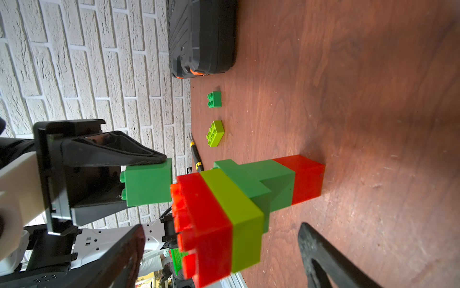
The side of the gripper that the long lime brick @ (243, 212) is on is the right.
